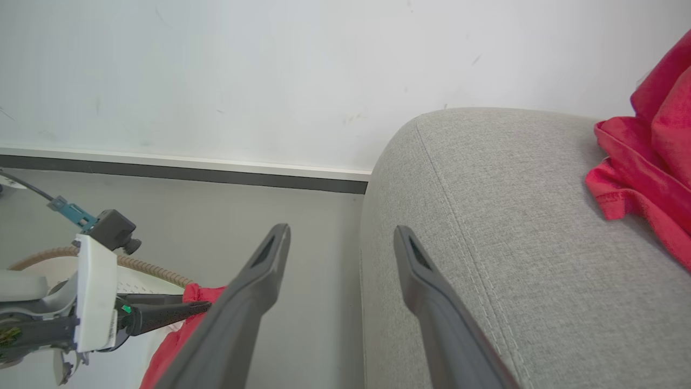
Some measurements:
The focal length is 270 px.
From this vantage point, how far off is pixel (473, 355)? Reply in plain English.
Estimated at 0.058 m.
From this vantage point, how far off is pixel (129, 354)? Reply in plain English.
Estimated at 0.334 m.
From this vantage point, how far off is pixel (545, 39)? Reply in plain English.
Estimated at 0.459 m.
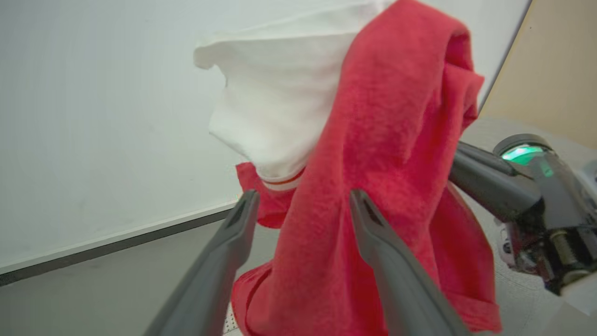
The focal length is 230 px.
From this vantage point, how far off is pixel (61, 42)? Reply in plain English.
Estimated at 0.407 m.
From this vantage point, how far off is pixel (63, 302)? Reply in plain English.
Estimated at 0.551 m.
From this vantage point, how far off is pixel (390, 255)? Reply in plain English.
Estimated at 0.072 m.
